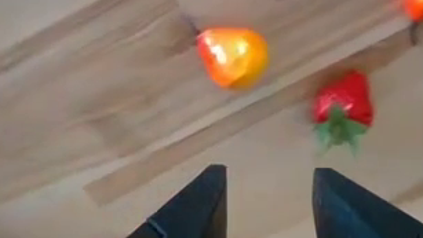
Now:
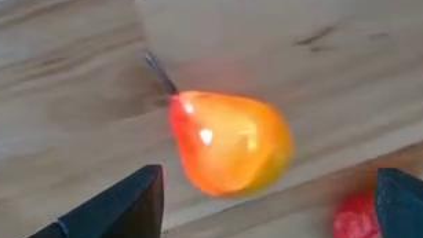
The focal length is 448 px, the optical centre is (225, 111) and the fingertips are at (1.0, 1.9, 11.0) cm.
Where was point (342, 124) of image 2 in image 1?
[309, 42]
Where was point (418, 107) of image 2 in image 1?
[357, 25]
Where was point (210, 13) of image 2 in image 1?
out of view
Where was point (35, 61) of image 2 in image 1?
[120, 29]
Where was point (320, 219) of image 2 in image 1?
[308, 108]
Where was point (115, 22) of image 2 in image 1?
[160, 0]
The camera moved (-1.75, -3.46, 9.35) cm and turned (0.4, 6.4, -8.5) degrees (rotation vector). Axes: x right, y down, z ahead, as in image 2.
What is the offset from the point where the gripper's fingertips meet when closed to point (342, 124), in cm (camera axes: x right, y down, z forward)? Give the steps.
In image 1: (309, 42)
Lens distortion: small
Without the rotation = (309, 42) rotated by (-0.4, -6.4, 8.5) degrees = (267, 56)
Parallax in x = 267 - 342 = -75 px
Pixels from centre = 267 - 225 = 42 px
Depth = (focal length * move right - pixels from centre * move ahead) / parallax = (448 * (-1.75) - 42 * 9.35) / (-75) = (-784 - 392.7) / (-75) = -1176.7 / (-75) = 15.7 cm
Right of the camera = (x - centre x) * depth / focal length = (342 - 225) * 15.7 / 448 = 4.1 cm
Down from the camera = (y - centre y) * depth / focal length = (124 - 111) * 15.7 / 448 = 0.5 cm
Offset = (right, down, depth) - fingertips = (4.1, 0.5, 15.7) - (1.0, 1.9, 11.0) = (3.1, -1.4, 4.7) cm
Between the fingers? no
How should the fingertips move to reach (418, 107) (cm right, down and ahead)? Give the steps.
In image 1: (357, 25)
Lens distortion: small
Without the rotation = (357, 25) rotated by (-0.4, -6.4, 8.5) degrees = (315, 47)
Parallax in x = 315 - 418 = -103 px
Pixels from centre = 315 - 225 = 90 px
Depth = (focal length * move right - pixels from centre * move ahead) / parallax = (448 * (-1.75) - 90 * 9.35) / (-103) = (-784 - 841.5) / (-103) = -1625.5 / (-103) = 15.8 cm
Right of the camera = (x - centre x) * depth / focal length = (418 - 225) * 15.8 / 448 = 6.8 cm
Down from the camera = (y - centre y) * depth / focal length = (107 - 111) * 15.8 / 448 = -0.1 cm
Offset = (right, down, depth) - fingertips = (6.8, -0.1, 15.8) - (1.0, 1.9, 11.0) = (5.8, -2.0, 4.8) cm
Between the fingers? no
